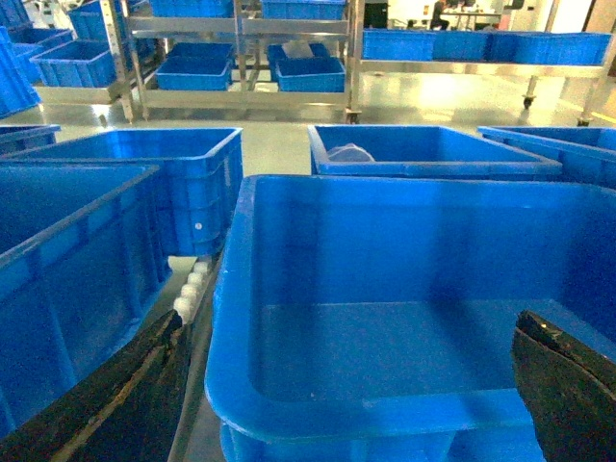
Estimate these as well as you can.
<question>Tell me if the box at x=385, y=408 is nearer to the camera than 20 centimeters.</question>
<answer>yep</answer>
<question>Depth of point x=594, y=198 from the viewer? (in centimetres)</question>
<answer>45.8</answer>
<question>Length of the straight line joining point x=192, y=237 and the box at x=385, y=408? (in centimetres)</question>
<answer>52.9</answer>
